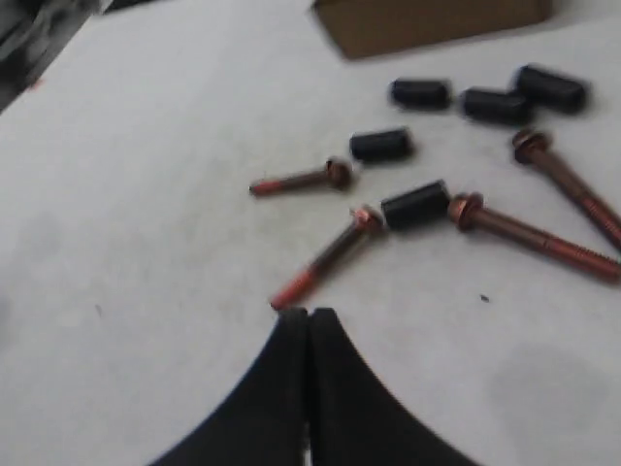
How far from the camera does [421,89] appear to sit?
0.285m

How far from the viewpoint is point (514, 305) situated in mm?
194

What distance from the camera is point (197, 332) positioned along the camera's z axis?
10.57 inches

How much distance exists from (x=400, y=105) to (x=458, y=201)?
0.104 m

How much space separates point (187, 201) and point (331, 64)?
152 millimetres

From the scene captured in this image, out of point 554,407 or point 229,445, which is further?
point 554,407

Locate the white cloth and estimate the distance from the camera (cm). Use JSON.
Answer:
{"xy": [147, 292], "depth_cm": 31.0}

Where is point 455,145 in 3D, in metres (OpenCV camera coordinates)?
(0.078, -0.037, 0.260)

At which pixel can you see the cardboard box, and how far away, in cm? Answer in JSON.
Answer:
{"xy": [437, 21], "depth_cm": 31.2}

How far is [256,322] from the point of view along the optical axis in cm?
25.2

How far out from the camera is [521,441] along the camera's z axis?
166 mm

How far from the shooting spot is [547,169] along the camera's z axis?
21.7 centimetres

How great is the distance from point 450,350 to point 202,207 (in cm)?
20.7

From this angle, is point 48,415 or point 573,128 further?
point 48,415

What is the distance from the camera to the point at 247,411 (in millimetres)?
78

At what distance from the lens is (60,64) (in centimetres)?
73.6

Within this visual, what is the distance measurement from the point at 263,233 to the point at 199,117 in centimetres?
17.7

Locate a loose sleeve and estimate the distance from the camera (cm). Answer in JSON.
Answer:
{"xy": [380, 146], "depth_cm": 27.2}

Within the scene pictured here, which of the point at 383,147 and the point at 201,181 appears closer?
the point at 383,147

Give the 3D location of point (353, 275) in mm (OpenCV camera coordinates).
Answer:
(20, 32, 241)

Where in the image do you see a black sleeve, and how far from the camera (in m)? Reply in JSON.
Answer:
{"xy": [414, 204], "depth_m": 0.232}
